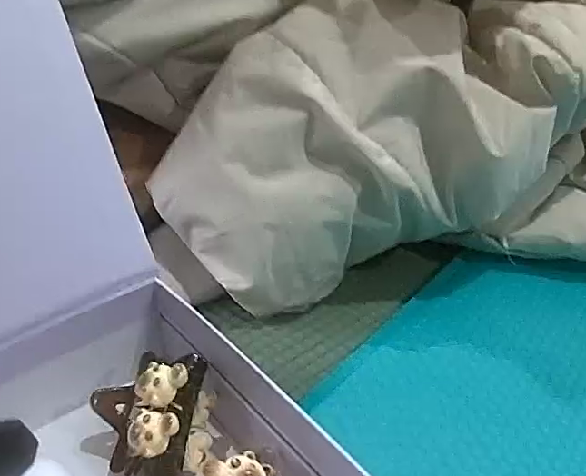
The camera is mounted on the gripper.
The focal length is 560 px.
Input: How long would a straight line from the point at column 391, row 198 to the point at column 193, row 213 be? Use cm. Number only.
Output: 10.8
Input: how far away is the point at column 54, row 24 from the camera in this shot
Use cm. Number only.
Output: 24.6
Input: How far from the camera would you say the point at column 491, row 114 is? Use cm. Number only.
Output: 29.2
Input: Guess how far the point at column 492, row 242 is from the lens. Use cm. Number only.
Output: 36.1
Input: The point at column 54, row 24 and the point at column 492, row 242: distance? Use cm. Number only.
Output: 29.3
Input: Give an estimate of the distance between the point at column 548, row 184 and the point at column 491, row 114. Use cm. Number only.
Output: 9.7
